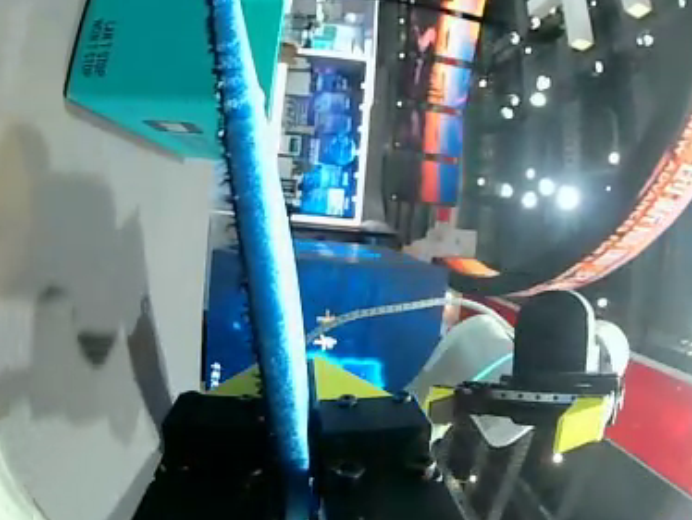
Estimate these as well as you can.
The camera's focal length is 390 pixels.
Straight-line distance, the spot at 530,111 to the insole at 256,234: 21.4 feet.
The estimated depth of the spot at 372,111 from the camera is 20.9 feet.
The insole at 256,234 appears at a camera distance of 0.2 feet.
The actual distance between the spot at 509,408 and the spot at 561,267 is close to 16.1 feet.
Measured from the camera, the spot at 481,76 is 20.1 feet away.
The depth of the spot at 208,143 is 1.5 feet.
